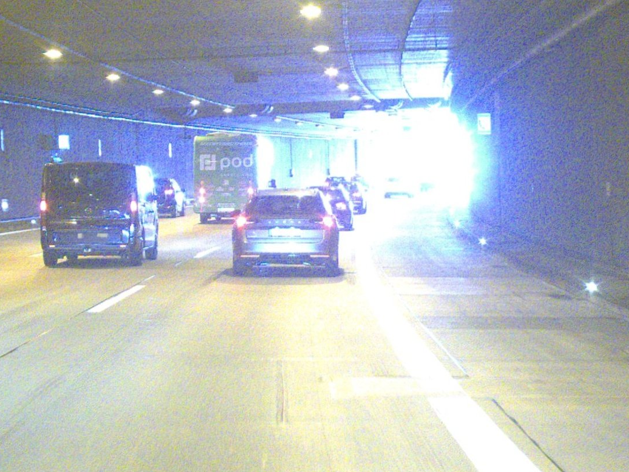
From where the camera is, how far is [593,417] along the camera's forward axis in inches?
523

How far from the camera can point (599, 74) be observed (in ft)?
112

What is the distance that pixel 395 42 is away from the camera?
52.8 meters

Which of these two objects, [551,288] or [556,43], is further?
[556,43]

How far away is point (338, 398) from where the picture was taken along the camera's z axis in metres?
14.3

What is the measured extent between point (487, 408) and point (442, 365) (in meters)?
3.20

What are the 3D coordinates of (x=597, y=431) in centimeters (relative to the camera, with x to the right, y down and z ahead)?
(178, 122, 1258)

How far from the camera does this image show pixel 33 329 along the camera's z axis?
68.4 ft

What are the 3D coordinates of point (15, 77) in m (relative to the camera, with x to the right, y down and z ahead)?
(-9.45, -4.97, 62.66)

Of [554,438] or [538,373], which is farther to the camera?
[538,373]

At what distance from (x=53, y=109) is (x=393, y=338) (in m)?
54.6

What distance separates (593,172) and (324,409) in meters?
22.5

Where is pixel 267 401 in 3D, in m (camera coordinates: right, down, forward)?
(-0.33, 1.16, 14.05)

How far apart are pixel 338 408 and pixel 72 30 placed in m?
32.3

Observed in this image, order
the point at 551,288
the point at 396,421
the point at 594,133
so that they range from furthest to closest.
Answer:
the point at 594,133 → the point at 551,288 → the point at 396,421

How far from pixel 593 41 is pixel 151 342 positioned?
17.3 m

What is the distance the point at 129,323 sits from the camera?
72.1 ft

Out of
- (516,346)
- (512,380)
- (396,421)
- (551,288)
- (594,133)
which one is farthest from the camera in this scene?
(594,133)

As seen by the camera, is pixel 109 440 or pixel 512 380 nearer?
pixel 109 440

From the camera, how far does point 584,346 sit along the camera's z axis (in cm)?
1902

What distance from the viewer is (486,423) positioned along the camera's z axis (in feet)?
42.4

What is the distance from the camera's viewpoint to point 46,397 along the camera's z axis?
14.4 m

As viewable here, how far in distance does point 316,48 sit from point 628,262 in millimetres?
23271
